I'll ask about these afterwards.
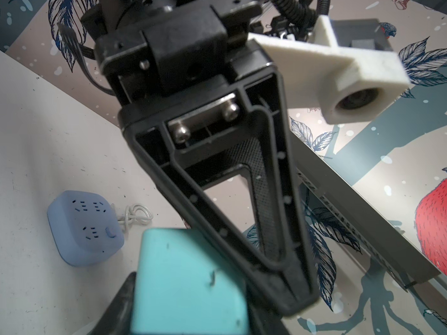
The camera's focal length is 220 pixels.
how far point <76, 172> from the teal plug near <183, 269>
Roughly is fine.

389mm

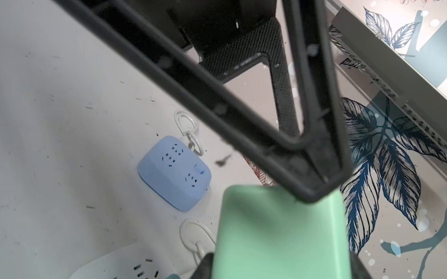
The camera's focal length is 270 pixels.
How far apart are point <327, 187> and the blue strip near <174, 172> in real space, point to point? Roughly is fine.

351mm

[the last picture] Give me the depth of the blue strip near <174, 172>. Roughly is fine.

402mm

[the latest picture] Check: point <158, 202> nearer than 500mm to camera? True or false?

true

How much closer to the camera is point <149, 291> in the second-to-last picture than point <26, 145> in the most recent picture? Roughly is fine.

247mm

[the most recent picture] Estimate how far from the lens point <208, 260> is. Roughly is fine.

93mm

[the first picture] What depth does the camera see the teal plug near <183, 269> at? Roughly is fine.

79mm

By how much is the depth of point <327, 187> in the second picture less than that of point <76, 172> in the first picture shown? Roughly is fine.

303mm

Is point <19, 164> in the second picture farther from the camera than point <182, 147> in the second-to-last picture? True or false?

true

